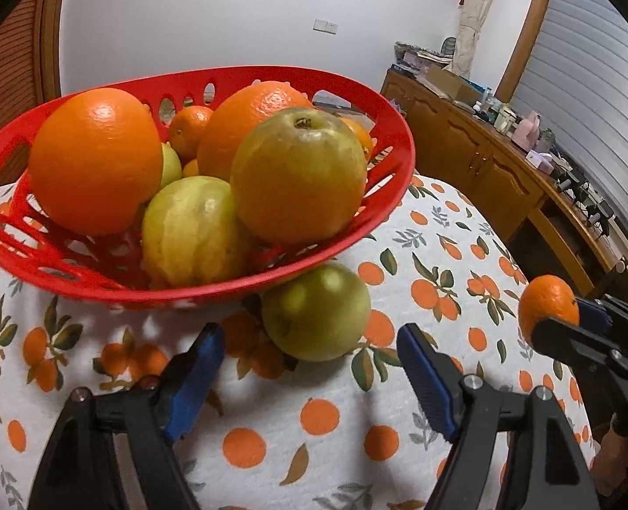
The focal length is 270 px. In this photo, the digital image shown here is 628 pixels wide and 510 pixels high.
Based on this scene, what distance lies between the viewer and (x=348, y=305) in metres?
0.12

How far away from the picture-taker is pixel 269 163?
8.9cm

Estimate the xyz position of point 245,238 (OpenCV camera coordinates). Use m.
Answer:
(-0.033, -0.008, 0.126)

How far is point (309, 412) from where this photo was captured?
12.1 cm

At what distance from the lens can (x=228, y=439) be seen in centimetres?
10.2

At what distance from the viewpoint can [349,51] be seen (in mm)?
1584

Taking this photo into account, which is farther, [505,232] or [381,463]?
[505,232]

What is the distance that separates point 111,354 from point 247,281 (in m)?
0.12

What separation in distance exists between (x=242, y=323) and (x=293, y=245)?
0.205 ft

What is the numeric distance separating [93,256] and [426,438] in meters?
0.22

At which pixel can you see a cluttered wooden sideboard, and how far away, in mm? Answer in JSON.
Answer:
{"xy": [492, 152], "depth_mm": 1052}

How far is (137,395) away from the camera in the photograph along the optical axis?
62 mm

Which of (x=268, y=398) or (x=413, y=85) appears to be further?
(x=413, y=85)

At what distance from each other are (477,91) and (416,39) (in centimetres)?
78.8

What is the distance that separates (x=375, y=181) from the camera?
0.452 ft

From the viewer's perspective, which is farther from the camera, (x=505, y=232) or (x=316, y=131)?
(x=505, y=232)

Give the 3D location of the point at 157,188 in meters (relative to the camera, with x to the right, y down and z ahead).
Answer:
(-0.082, -0.035, 0.122)

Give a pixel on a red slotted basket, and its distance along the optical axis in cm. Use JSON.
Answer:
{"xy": [246, 78], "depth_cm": 19.9}

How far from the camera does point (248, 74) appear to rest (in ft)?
0.65

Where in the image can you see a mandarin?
(547, 302)
